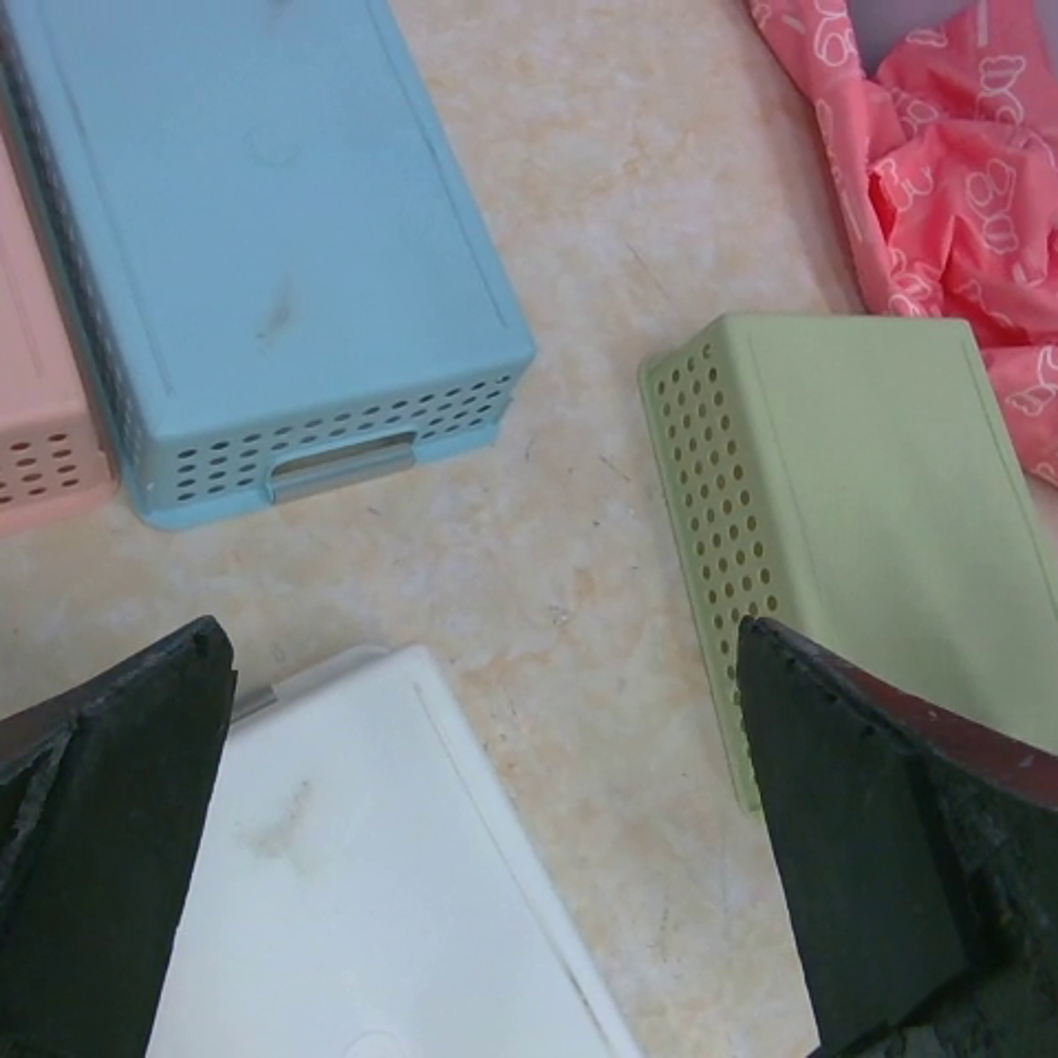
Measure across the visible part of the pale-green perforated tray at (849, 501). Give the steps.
Physical size ≈ 21.2 cm
Edge pixels: (688, 583), (1031, 502)
Size in the image = sqrt((1031 - 688)^2 + (583 - 502)^2) = 352 px
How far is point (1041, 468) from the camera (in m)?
0.613
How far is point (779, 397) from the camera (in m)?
0.472
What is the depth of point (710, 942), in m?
0.453
